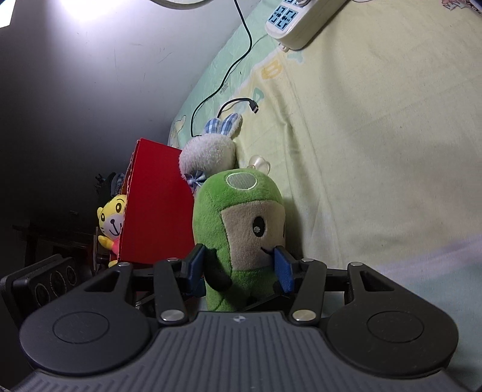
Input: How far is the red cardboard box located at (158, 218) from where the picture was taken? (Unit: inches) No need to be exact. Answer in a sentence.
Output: The distance from the camera to the red cardboard box located at (158, 218) is 12 inches.
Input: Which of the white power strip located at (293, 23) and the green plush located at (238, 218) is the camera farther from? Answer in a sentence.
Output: Comparing how far the white power strip located at (293, 23) and the green plush located at (238, 218) are from the camera, the farther is the white power strip.
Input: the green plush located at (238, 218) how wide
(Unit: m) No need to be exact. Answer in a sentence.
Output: The green plush located at (238, 218) is approximately 0.05 metres in width.
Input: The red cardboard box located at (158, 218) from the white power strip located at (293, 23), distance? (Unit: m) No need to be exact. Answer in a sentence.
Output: The 3D distance between the red cardboard box located at (158, 218) and the white power strip located at (293, 23) comes to 0.31 metres.
